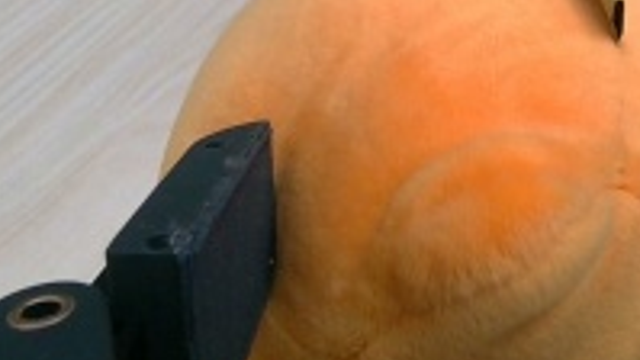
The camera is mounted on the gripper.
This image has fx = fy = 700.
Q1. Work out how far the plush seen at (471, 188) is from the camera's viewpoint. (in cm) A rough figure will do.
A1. 10 cm, roughly.

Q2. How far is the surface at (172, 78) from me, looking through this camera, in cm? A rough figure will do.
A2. About 25 cm from the camera.

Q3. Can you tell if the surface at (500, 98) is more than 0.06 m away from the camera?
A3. yes

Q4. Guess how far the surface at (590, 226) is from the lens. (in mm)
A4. The camera is 81 mm from the surface at (590, 226).

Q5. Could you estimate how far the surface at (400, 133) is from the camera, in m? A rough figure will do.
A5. It's roughly 0.09 m from the lens.

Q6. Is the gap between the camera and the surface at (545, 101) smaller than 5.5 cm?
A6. no

